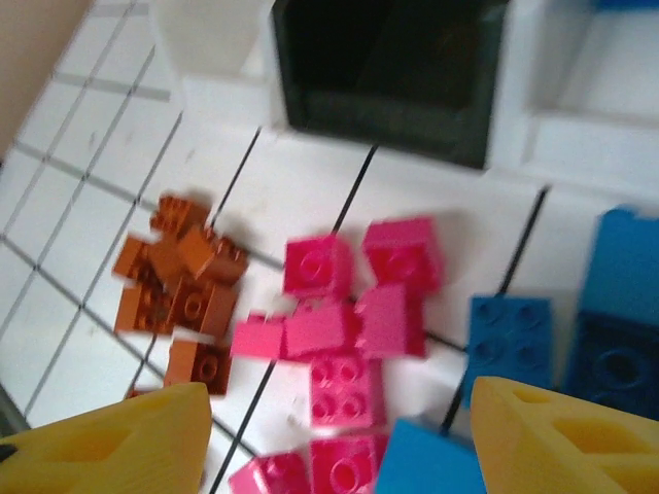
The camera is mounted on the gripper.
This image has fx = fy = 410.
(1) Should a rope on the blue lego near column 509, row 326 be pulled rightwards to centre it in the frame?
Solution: No
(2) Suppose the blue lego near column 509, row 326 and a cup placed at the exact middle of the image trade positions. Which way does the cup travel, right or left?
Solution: Right
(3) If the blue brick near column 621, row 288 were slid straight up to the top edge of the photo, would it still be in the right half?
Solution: Yes
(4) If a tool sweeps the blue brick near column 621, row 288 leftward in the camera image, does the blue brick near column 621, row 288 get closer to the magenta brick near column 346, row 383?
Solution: Yes
